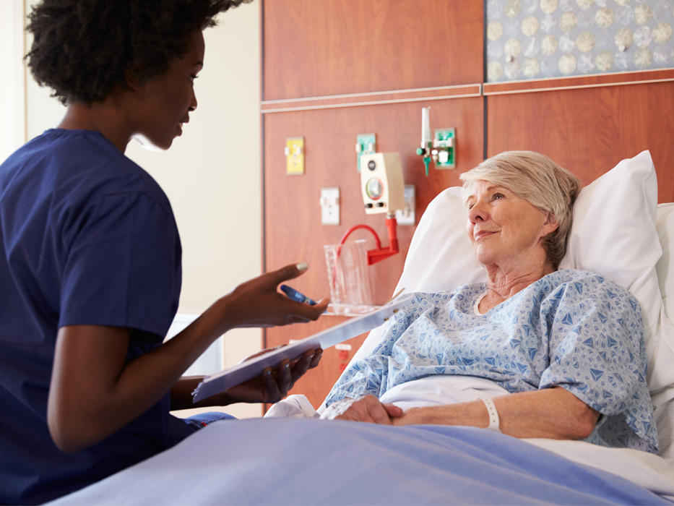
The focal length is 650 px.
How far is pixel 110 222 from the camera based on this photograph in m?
0.89

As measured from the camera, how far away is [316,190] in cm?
301

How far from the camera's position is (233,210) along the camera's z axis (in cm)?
356

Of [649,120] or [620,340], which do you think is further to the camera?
[649,120]

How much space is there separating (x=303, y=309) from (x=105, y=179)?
36 cm

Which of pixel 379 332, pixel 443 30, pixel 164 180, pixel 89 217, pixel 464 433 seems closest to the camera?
pixel 89 217

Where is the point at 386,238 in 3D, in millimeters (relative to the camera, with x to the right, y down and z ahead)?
(218, -65, 2858)

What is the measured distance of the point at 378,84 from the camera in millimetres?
2854

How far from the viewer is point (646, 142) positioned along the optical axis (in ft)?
7.84

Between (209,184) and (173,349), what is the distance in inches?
108

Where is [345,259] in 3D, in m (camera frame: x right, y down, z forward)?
(0.04, 0.03, 2.87)

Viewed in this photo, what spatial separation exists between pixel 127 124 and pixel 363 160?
173 centimetres

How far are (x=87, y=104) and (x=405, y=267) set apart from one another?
4.68 feet

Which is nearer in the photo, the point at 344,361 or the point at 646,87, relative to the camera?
the point at 646,87

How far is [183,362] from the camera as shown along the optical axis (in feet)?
3.10

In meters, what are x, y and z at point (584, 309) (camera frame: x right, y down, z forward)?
(0.60, 0.14, 1.58)

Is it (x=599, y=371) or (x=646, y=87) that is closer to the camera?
(x=599, y=371)

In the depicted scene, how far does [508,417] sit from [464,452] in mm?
374

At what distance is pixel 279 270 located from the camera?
1.03m

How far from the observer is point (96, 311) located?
86cm

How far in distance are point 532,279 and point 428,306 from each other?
32 centimetres

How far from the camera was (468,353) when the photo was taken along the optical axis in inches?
67.4

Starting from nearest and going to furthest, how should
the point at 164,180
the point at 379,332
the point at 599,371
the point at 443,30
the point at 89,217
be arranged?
the point at 89,217, the point at 599,371, the point at 379,332, the point at 443,30, the point at 164,180
